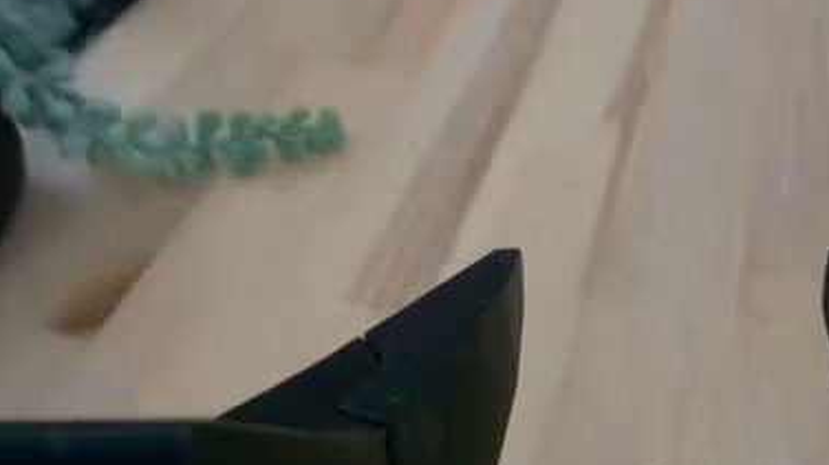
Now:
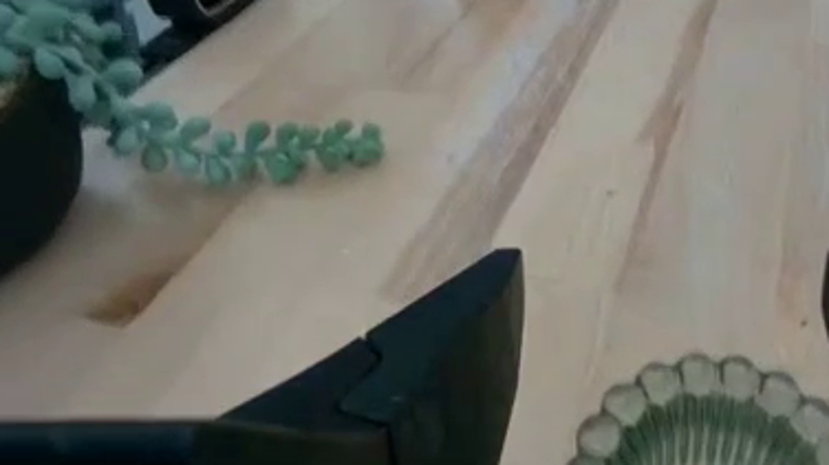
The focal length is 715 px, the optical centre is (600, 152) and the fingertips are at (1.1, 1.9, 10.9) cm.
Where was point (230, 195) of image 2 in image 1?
[188, 187]
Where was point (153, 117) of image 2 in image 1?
[95, 115]
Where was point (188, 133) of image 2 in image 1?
[134, 128]
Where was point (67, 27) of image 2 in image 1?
out of view
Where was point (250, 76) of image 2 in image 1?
[194, 48]
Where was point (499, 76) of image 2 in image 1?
[460, 46]
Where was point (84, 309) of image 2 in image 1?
[45, 319]
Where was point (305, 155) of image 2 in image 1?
[262, 144]
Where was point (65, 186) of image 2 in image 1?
[7, 192]
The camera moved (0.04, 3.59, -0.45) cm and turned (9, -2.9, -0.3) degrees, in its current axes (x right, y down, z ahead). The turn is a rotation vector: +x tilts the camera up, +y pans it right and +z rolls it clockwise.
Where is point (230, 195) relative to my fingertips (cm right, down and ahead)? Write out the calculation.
Match in image 1: (188, 187)
Lens distortion: small
Corrected for the turn = (188, 187) rotated by (-9, 2.9, 0.3) degrees = (227, 297)
Disparity in y = 297 - 195 = 102 px
Pixels from centre = 297 - 152 = 145 px
Depth = (focal length * move down - pixels from centre * move ahead) / disparity = (715 * 3.59 - 145 * (-0.45)) / 102 = (2566.85 - (-65.25)) / 102 = 2632.1 / 102 = 25.8 cm
Right of the camera = (x - centre x) * depth / focal length = (230 - 600) * 25.8 / 715 = -13.4 cm
Down from the camera = (y - centre y) * depth / focal length = (195 - 152) * 25.8 / 715 = 1.6 cm
From the fingertips = (right, down, depth) - fingertips = (-13.4, 1.6, 25.8) - (1.1, 1.9, 10.9) = (-14.5, -0.3, 14.9) cm
Would the fingertips close on that exact spot? no
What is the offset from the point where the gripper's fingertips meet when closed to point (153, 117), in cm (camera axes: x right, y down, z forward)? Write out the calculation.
Match in image 1: (95, 115)
Lens distortion: small
Corrected for the turn = (95, 115) rotated by (-9, 2.9, 0.3) degrees = (146, 225)
Disparity in y = 225 - 117 = 108 px
Pixels from centre = 225 - 152 = 73 px
Depth = (focal length * move down - pixels from centre * move ahead) / disparity = (715 * 3.59 - 73 * (-0.45)) / 108 = (2566.85 - (-32.85)) / 108 = 2599.7 / 108 = 24.1 cm
Right of the camera = (x - centre x) * depth / focal length = (153 - 600) * 24.1 / 715 = -15.1 cm
Down from the camera = (y - centre y) * depth / focal length = (117 - 152) * 24.1 / 715 = -1.2 cm
From the fingertips = (right, down, depth) - fingertips = (-15.1, -1.2, 24.1) - (1.1, 1.9, 10.9) = (-16.2, -3.1, 13.2) cm
Would the fingertips close on that exact spot? no
